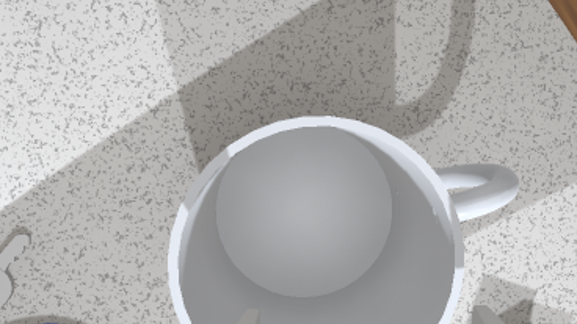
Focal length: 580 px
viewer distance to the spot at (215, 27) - 0.27 m
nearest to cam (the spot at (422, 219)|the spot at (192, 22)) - the spot at (422, 219)
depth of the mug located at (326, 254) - 0.28 m
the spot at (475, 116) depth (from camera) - 0.28 m
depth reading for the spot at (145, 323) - 0.28 m
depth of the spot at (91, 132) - 0.28 m
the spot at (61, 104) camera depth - 0.28 m
